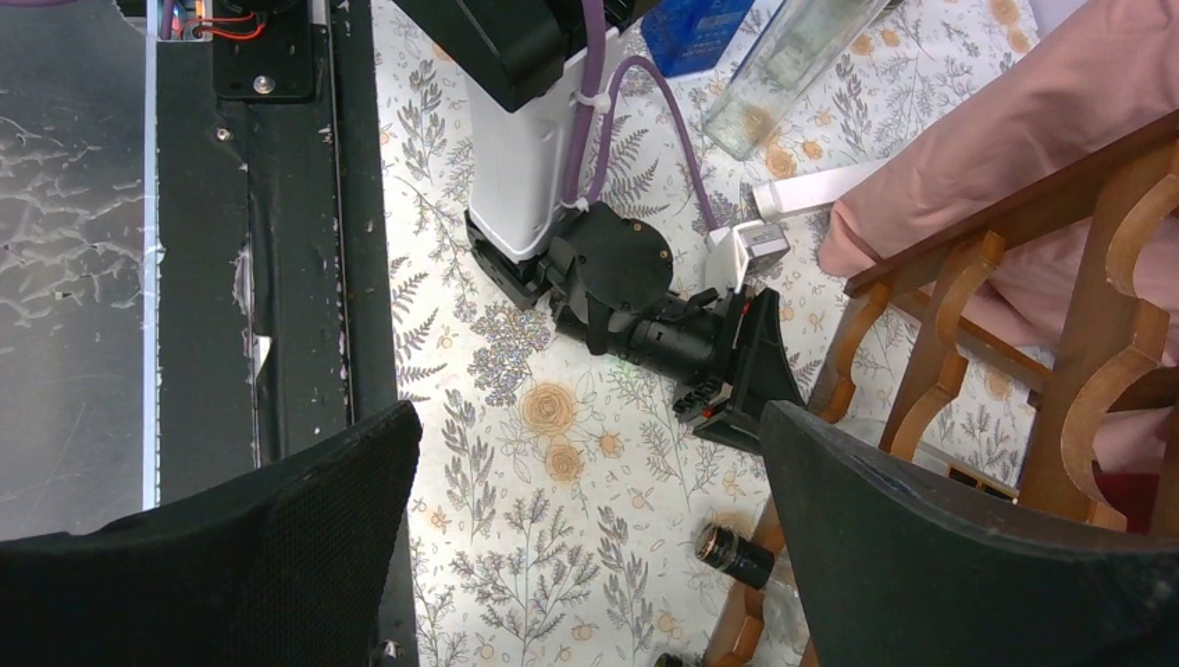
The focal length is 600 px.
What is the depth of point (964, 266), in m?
0.390
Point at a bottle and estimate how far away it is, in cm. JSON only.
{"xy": [812, 28], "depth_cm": 42.0}
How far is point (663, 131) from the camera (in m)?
0.531
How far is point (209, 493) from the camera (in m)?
0.086
